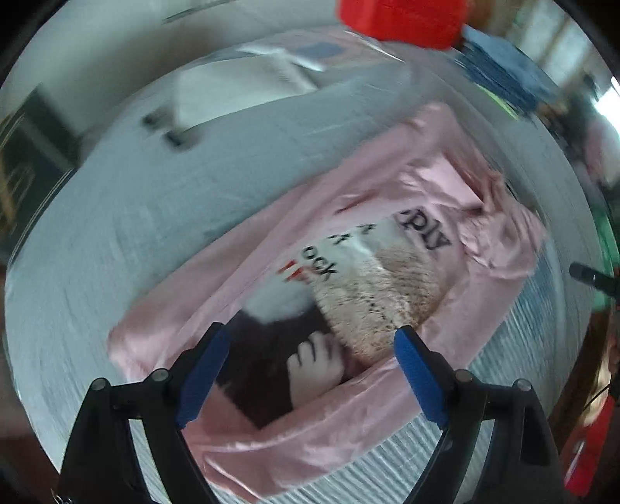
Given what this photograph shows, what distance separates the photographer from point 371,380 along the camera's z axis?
19.3 centimetres

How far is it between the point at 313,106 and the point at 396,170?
0.155m

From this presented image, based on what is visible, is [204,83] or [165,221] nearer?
[165,221]

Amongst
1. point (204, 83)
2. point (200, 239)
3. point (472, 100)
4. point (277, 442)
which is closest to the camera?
point (277, 442)

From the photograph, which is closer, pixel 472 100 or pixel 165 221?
pixel 165 221

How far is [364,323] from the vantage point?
0.678 feet

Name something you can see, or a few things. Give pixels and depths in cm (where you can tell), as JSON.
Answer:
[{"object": "red basket", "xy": [403, 15]}, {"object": "pale ribbed tablecloth", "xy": [135, 216], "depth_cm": 22.4}, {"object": "pink T-shirt", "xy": [387, 240], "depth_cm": 23.3}]

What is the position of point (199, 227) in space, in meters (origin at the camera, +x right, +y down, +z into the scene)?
(-0.116, -0.034, 0.225)

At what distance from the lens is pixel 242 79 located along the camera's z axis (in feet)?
0.954

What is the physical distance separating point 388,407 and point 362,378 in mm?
44

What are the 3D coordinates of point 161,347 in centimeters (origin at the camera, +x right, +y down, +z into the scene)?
(-13.1, 7.5, 16.9)

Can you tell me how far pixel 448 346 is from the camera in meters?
0.207

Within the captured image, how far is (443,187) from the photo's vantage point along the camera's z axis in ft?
0.775

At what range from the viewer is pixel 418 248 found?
0.769 ft

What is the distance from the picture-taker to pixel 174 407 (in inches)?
2.25

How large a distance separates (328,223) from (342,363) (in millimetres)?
123

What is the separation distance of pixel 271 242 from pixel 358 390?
152mm

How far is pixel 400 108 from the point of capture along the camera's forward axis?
0.996 feet
